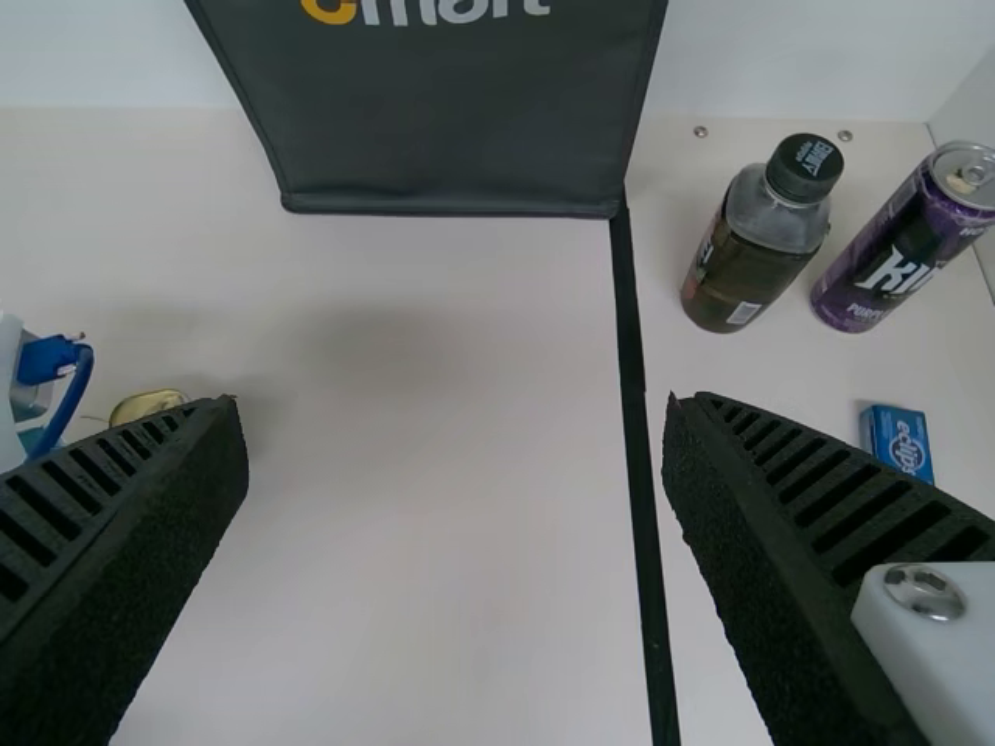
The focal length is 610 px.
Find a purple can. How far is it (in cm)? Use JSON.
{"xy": [910, 235], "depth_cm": 39.6}
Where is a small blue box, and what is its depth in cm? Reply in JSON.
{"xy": [899, 440], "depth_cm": 43.7}
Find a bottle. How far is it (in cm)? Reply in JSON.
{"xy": [753, 241], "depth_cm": 39.0}
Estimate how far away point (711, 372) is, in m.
0.48
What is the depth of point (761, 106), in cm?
58.2
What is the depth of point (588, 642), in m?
0.40
